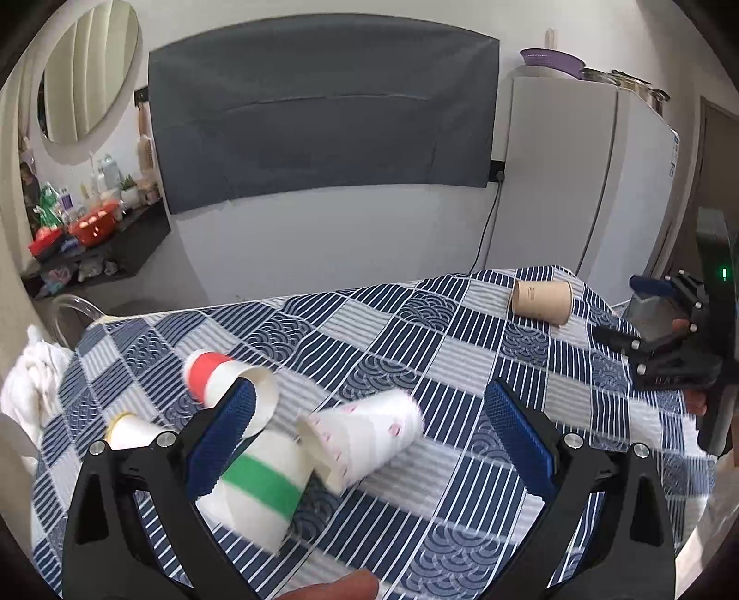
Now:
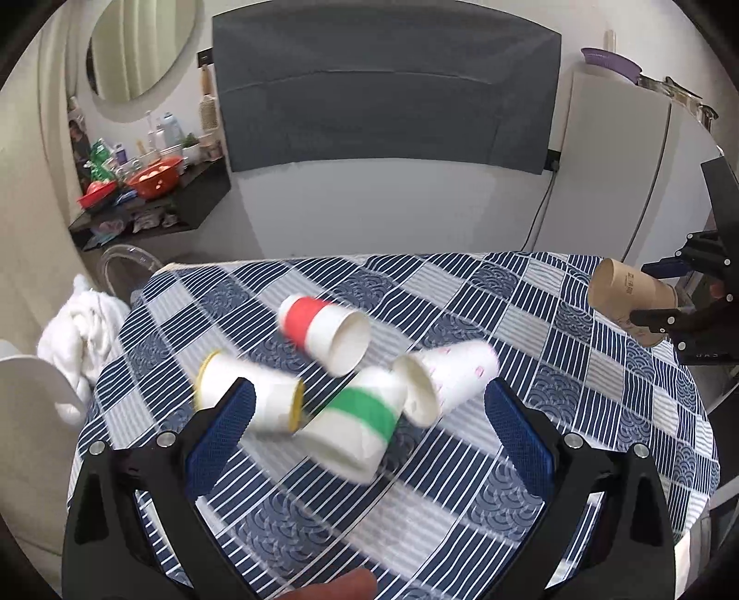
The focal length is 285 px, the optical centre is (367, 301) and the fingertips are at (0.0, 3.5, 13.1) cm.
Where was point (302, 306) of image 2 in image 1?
[202, 363]
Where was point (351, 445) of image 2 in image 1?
[245, 525]
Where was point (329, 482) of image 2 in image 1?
[244, 548]
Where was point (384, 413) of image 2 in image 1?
[283, 486]
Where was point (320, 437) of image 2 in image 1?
[212, 515]
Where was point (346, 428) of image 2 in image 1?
[239, 504]
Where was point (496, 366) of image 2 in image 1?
[418, 418]
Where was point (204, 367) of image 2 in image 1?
[111, 429]
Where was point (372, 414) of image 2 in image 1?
[269, 489]
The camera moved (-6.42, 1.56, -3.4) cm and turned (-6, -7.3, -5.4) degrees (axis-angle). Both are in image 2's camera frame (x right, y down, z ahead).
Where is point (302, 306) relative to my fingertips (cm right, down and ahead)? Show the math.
Match in image 1: (202, 363)
Lens distortion: too large to triangulate
Depth ≈ 29.6 cm
Right of the camera ≈ -7.0 cm
Down from the camera ≈ 0.6 cm
Offset = (right, down, depth) − fingertips = (-7.0, 0.6, 29.6) − (0.0, 3.5, 13.1) = (-7.0, -2.9, 16.5) cm
Between the fingers? no
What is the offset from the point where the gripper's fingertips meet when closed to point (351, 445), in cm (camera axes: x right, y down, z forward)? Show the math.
Match in image 1: (245, 525)
Lens distortion: too large to triangulate
Depth ≈ 18.3 cm
Right of the camera ≈ -1.2 cm
Down from the camera ≈ 10.2 cm
Offset = (right, down, depth) − fingertips = (-1.2, 10.2, 18.3) − (0.0, 3.5, 13.1) = (-1.2, 6.7, 5.2) cm
Between the fingers? no
